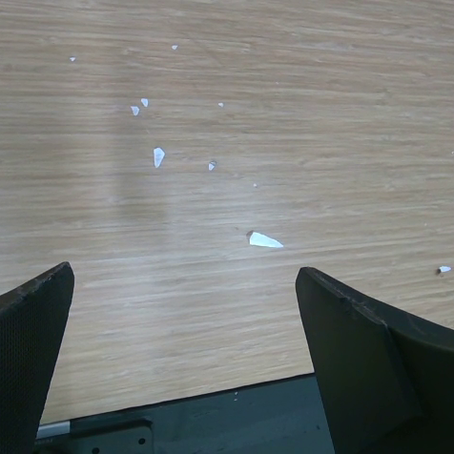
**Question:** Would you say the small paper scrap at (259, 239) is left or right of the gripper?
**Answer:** Right.

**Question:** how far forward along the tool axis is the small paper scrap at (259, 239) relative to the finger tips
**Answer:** About 13.2 cm.

